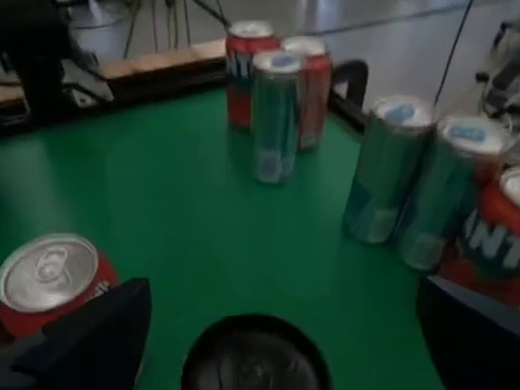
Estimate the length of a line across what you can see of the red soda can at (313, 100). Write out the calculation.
True size ≈ 12.3 cm
Edge pixels: (304, 36), (320, 141)
Size in pixels = √((320 - 304)² + (141 - 36)²) = 106 px
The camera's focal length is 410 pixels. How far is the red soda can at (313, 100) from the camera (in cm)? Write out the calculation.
Distance = focal length · true size / size in pixels = 410 · 12.3 / 106 = 47.6 cm
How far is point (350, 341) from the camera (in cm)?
32.6
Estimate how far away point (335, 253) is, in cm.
39.2
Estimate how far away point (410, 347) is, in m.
0.32
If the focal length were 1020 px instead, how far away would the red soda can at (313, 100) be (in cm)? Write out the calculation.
Distance = focal length · true size / size in pixels = 1020 · 12.3 / 106 = 118.4 cm
